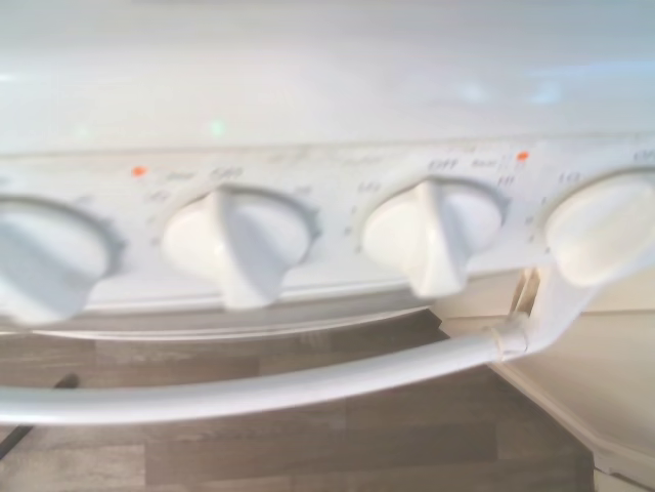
The oven handle at (256, 390) is how far from the spot at (289, 379), in cm? Number only.
1.7
How far from the camera would you say the spot at (174, 293) is, in cm? Number only.
25.0
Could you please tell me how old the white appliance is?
I'm sorry, but I can't tell the appliance's age from this photo.
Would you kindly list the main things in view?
Stove knobs, oven handle, control panel, wood-look floor, cabinets
What's the depth of the oven handle at (256, 390) in this frame, in cm? Number only.
29.8
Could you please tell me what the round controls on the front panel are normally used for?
They are normally used to turn the stove's burners on and off and adjust their heat.
Identify whichever of the spot at (289, 379) and the spot at (411, 83) lies farther from the camera.
spot at (289, 379)
